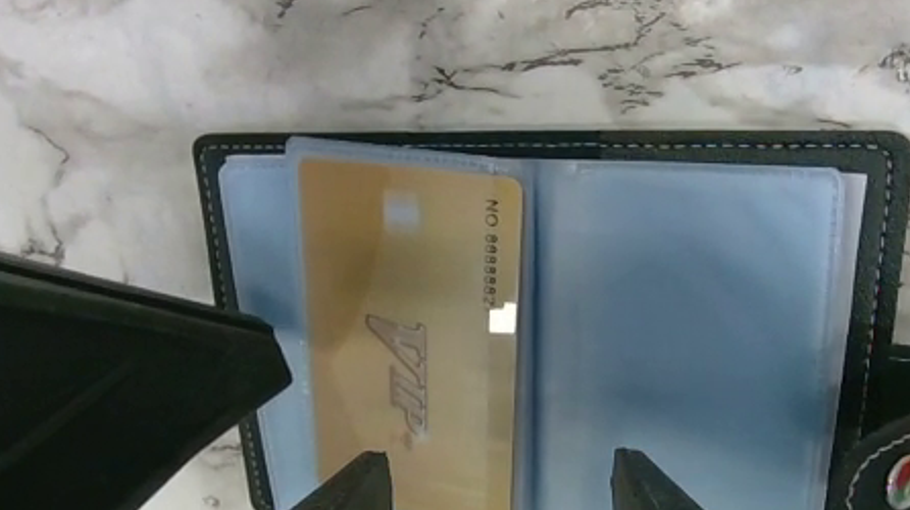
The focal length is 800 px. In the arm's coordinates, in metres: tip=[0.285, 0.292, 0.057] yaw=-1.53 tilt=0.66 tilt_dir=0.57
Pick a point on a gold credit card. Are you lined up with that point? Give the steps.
Gold credit card: at (415, 351)
Where the gripper would land if lowered vertically: (556, 410)
Offset right in the picture: about -0.034 m
Offset up in the picture: about 0.011 m
Picture right, in the arm's axes = (cos(yaw), sin(yaw)) = (cos(-1.53), sin(-1.53)) = (0.041, -0.999)
Picture up, in the arm's axes = (-sin(yaw), cos(yaw)) = (0.999, 0.041)
Move = offset right * picture right + offset up * picture up = -0.034 * (0.041, -0.999) + 0.011 * (0.999, 0.041) = (0.010, 0.034) m
New position = tip + move = (0.285, 0.292) + (0.010, 0.034) = (0.295, 0.326) m
Length of the move = sqrt(0.010^2 + 0.034^2) = 0.035 m
Lined up (within 0.02 m)? 0.035 >= 0.02, so no
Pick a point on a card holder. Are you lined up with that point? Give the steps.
Card holder: at (690, 360)
Where the gripper would land if lowered vertically: (556, 410)
Offset right in the picture: about 0.030 m
Offset up in the picture: about 0.015 m
Picture right, in the arm's axes = (cos(yaw), sin(yaw)) = (cos(-1.53), sin(-1.53)) = (0.041, -0.999)
Picture up, in the arm's axes = (-sin(yaw), cos(yaw)) = (0.999, 0.041)
Move = offset right * picture right + offset up * picture up = 0.030 * (0.041, -0.999) + 0.015 * (0.999, 0.041) = (0.016, -0.029) m
New position = tip + move = (0.285, 0.292) + (0.016, -0.029) = (0.301, 0.263) m
Length of the move = sqrt(0.016^2 + (-0.029)^2) = 0.033 m
Lined up (within 0.02 m)? 0.033 >= 0.02, so no
